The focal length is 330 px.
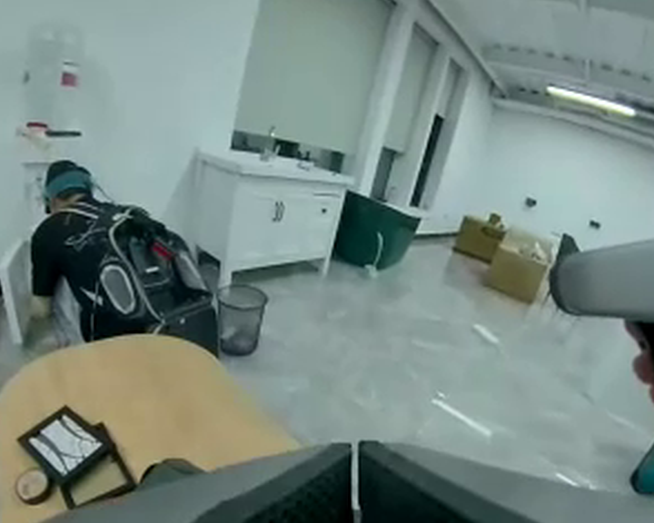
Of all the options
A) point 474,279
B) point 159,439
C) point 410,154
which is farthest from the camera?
point 410,154

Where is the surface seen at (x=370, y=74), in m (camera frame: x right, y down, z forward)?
(0.371, -1.708, 2.839)

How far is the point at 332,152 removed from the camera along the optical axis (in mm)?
3194

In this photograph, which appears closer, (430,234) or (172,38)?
(172,38)

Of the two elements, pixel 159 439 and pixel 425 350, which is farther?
pixel 425 350

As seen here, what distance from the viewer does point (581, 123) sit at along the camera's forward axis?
13.122 ft

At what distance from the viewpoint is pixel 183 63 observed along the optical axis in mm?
1600

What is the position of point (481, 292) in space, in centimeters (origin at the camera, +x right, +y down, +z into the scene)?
(145.0, 28.0, 292.7)

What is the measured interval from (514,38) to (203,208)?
3.800m

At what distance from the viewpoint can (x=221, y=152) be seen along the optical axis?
77.07 inches

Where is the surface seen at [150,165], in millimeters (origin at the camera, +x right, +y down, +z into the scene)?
(-952, -523, 1690)

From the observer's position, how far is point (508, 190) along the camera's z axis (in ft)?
16.136

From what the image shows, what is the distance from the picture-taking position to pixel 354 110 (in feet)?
9.482

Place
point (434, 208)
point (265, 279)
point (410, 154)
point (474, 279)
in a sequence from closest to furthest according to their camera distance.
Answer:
point (265, 279) → point (474, 279) → point (410, 154) → point (434, 208)

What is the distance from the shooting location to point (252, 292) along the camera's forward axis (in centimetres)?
148.5

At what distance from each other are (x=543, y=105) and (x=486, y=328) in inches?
165.57

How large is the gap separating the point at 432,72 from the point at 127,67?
320.7 centimetres

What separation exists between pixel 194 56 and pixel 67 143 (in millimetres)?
836

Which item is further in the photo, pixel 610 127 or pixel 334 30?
pixel 610 127

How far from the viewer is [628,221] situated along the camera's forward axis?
3.781 m

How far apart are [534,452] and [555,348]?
129.3 cm

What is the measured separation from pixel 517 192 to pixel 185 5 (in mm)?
5054

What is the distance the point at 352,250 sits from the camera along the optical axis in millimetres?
2730
